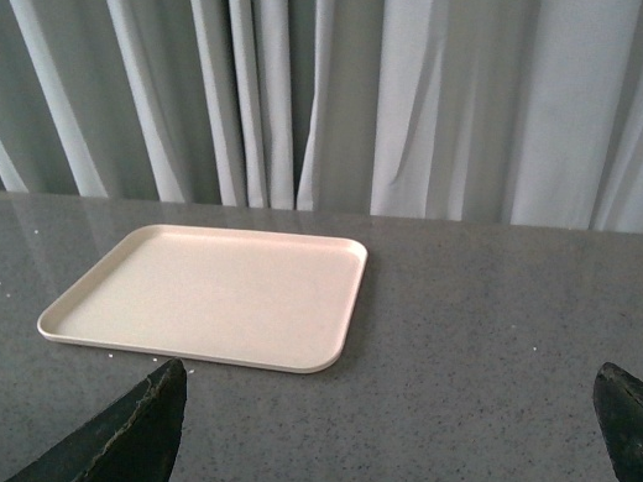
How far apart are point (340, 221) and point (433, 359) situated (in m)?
0.29

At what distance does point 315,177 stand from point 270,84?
13.8cm

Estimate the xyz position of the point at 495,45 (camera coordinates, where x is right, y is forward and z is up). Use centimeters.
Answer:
(19.7, 55.5, 22.2)

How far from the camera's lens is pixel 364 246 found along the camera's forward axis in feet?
2.04

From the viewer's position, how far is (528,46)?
55.3 centimetres

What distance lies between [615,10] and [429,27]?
18.3cm

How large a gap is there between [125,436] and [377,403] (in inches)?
13.62

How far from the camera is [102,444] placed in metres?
0.07

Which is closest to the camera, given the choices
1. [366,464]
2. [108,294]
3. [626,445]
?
[626,445]

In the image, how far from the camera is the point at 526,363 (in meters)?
0.43

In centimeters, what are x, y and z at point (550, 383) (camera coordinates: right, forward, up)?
(19.7, 40.5, -12.3)

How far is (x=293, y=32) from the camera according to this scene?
0.60 meters

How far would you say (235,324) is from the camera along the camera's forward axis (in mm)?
493

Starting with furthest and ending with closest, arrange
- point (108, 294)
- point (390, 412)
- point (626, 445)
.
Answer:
1. point (108, 294)
2. point (390, 412)
3. point (626, 445)

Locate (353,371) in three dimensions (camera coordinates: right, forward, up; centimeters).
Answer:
(2.8, 43.0, -11.5)

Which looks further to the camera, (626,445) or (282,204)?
(282,204)

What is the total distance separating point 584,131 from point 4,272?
701 millimetres

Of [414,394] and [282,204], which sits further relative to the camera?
[282,204]

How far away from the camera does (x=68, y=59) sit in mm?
688

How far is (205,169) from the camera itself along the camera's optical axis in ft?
2.47

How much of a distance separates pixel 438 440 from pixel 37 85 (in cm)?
72.8

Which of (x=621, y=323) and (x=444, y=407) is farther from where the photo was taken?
(x=621, y=323)

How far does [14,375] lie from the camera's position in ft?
1.47
